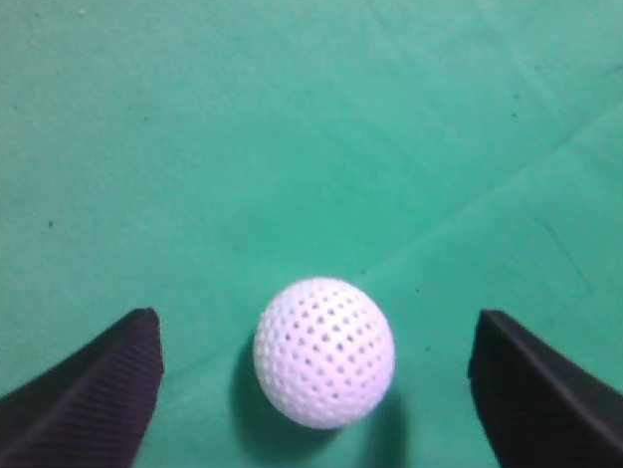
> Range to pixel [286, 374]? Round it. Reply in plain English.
Somewhere near 0.13 m.
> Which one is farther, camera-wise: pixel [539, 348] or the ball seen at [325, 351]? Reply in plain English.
It would be the ball seen at [325, 351].
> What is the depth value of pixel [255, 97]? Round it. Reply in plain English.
Somewhere near 0.16 m.
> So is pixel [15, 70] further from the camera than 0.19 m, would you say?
nope
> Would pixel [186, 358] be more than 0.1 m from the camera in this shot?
yep
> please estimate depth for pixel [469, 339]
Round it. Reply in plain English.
I'd estimate 0.17 m.
